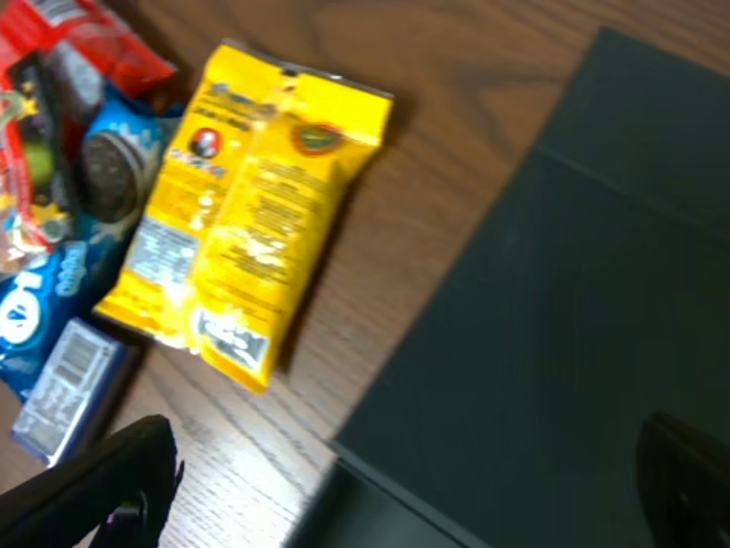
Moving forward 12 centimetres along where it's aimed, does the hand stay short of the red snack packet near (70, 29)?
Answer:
Yes
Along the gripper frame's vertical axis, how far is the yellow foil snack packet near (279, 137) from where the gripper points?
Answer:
2.7 centimetres up
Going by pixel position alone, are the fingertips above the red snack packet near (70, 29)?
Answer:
No
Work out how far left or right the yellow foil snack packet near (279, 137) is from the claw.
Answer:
6.4 centimetres to the left
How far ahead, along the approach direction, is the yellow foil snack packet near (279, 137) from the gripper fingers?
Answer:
Approx. 19.3 centimetres
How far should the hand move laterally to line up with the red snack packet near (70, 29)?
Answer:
19.1 centimetres to the left
